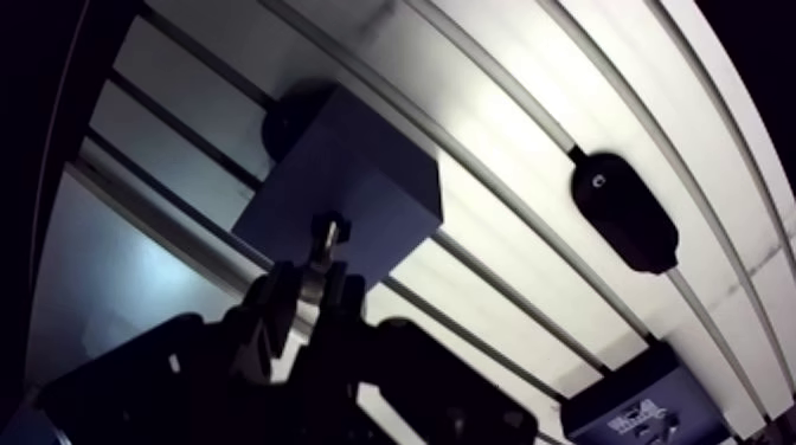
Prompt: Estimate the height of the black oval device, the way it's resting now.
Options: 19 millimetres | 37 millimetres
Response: 37 millimetres

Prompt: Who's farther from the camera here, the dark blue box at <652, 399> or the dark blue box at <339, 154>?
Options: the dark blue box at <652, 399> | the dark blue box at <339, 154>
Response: the dark blue box at <652, 399>

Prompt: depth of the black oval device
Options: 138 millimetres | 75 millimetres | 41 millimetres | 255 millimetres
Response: 255 millimetres

